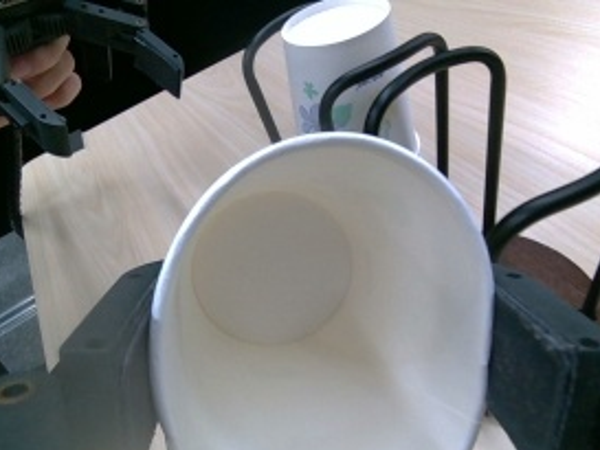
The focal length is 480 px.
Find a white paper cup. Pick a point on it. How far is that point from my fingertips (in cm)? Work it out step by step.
Where the fingertips would meet: at (315, 290), depth ~ 11.2 cm
White paper cup: at (321, 323), depth ~ 14.4 cm
Forward = object depth - fingertip depth = 14.4 - 11.2 = 3.2 cm
Right of the fingertips ~ 0.4 cm
Down from the fingertips ~ 1.2 cm
Distance = sqrt(forward**2 + right**2 + down**2) = sqrt(3.2**2 + 0.4**2 + 1.2**2) = 3.4 cm
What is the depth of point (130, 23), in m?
0.278
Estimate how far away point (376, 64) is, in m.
0.201
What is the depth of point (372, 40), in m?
0.215
